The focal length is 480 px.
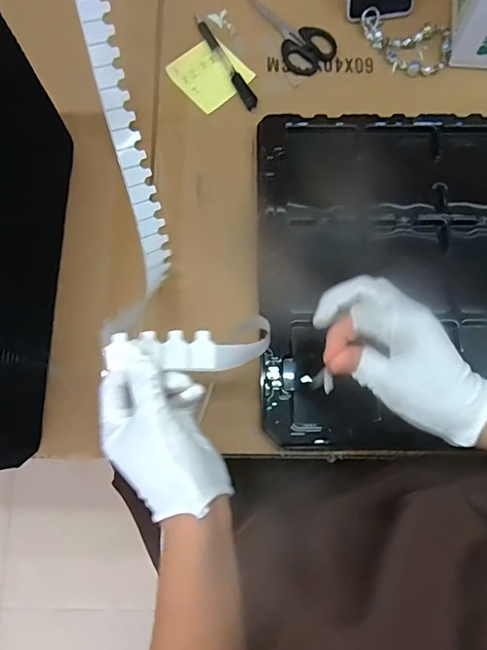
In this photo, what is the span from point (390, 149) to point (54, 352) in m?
0.401

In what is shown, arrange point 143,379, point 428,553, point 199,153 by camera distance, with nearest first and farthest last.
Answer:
point 428,553
point 143,379
point 199,153

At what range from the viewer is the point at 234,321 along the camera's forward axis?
0.479 m

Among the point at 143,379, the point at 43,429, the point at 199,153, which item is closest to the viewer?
the point at 143,379

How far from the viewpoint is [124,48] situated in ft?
1.774

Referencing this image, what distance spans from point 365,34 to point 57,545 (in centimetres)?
126.7

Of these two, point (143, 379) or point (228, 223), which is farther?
point (228, 223)

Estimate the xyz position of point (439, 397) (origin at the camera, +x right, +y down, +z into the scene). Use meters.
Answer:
(0.130, 0.048, 0.320)

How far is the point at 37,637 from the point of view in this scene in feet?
3.804

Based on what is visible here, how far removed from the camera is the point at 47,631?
1.171 metres

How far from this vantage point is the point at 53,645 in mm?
1173

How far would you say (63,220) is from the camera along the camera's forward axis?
497 millimetres

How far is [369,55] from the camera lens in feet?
1.811

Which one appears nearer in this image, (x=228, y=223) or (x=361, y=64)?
(x=228, y=223)

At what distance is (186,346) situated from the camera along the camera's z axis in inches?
14.19

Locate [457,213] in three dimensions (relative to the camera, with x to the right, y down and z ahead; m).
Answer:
(0.216, -0.113, 0.486)

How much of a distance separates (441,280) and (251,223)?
0.199 metres

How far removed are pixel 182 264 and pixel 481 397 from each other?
11.84 inches

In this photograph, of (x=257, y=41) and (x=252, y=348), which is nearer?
(x=252, y=348)

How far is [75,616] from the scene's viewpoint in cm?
121.0

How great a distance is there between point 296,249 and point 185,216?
0.398 feet

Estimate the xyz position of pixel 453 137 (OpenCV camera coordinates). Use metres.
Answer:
(0.221, -0.198, 0.507)

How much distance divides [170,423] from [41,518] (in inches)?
42.11
